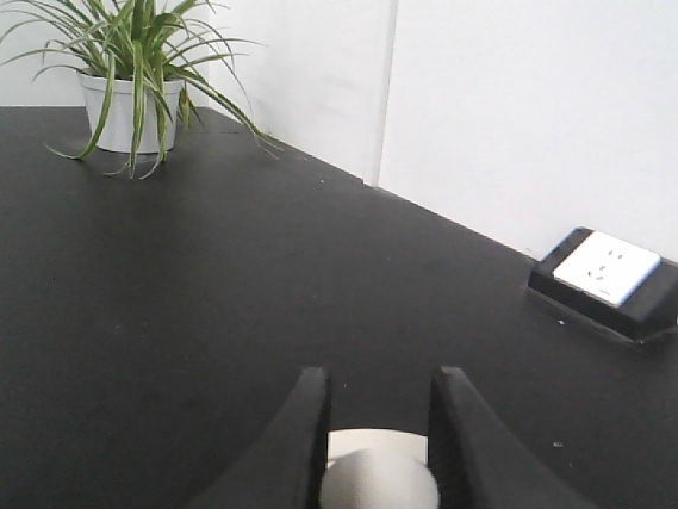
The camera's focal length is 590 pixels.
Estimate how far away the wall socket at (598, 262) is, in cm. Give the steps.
Real size ≈ 8.6 cm
Opposite edges: (573, 250), (641, 283)
Apparent size = sqrt((641 - 573)^2 + (283 - 250)^2) = 76 px
Distance from the camera = focal length * real size / apparent size = 590 * 8.6 / 76 = 66.8 cm
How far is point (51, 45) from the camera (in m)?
1.295
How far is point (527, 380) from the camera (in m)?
0.525
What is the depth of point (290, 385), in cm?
47.8
